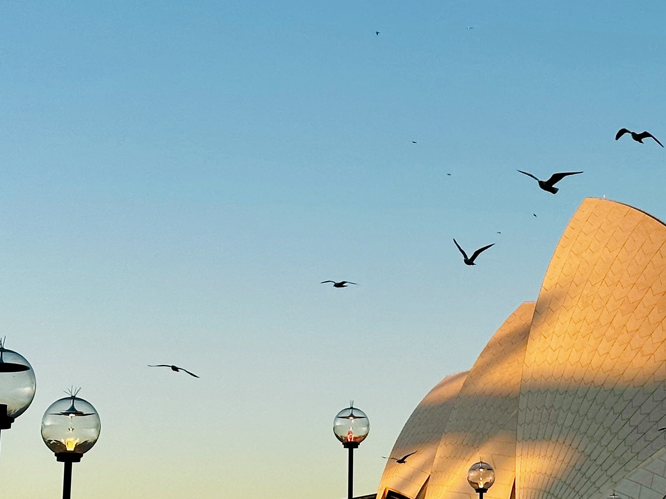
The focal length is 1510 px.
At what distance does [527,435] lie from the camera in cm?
4557

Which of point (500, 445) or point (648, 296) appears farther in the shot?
point (500, 445)

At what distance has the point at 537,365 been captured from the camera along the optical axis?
1808 inches

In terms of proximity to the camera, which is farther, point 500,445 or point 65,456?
point 500,445

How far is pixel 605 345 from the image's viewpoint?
145 feet

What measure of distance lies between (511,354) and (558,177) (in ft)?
115

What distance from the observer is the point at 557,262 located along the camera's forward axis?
47173 millimetres

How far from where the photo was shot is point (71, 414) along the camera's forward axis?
11780 millimetres

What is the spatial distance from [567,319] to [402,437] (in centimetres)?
2394

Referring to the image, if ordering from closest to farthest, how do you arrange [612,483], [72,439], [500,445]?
1. [72,439]
2. [612,483]
3. [500,445]

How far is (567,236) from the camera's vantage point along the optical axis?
46978mm

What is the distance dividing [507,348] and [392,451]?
39.9ft

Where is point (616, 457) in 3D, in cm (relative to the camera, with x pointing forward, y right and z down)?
(4199, 792, 582)

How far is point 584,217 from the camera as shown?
46.5 m

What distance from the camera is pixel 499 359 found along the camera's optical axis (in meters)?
58.7

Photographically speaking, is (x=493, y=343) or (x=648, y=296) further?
(x=493, y=343)

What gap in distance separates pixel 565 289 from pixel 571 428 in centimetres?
482

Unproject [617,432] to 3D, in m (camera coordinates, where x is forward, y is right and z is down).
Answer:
(42.36, 8.03, 5.19)

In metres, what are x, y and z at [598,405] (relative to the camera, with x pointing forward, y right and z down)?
(43.23, 7.63, 4.52)

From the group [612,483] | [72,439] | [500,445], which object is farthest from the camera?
[500,445]

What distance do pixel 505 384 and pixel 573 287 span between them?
11115mm

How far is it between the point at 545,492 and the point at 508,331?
16.7 m

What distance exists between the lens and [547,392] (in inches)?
1778
